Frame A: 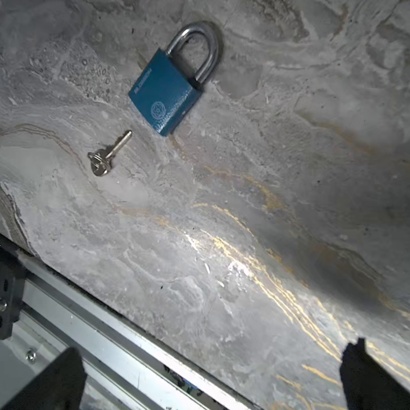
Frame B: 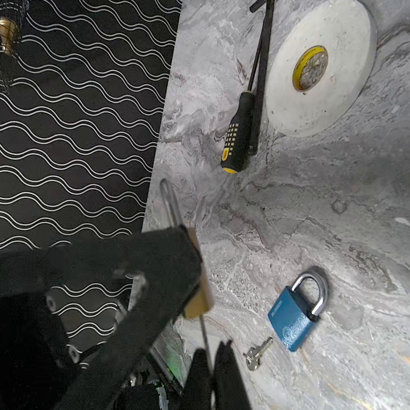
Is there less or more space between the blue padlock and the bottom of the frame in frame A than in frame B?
More
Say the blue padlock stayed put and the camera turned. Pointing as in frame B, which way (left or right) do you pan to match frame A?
Right
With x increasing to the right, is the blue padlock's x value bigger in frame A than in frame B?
No
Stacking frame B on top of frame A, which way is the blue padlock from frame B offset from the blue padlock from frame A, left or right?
Right
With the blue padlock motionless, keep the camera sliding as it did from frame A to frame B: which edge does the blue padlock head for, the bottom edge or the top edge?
The bottom edge
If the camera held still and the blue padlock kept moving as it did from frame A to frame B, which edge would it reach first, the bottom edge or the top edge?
The bottom edge
